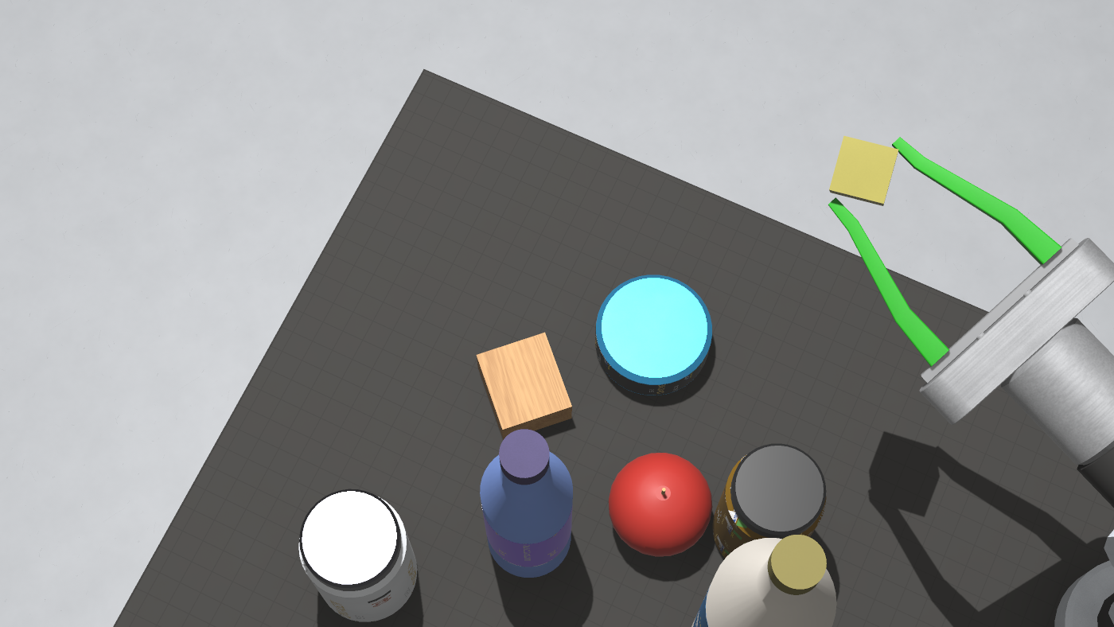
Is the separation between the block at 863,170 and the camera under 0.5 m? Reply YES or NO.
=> NO.
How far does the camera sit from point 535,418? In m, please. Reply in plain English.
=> It's roughly 1.25 m from the lens.
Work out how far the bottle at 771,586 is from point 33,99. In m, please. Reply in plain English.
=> Estimated: 1.65 m.
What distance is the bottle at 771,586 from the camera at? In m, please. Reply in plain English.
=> Around 0.97 m.
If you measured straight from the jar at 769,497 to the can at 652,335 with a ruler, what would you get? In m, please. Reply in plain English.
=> About 0.18 m, straight-line.
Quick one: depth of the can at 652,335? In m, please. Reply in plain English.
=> It's roughly 1.27 m from the lens.
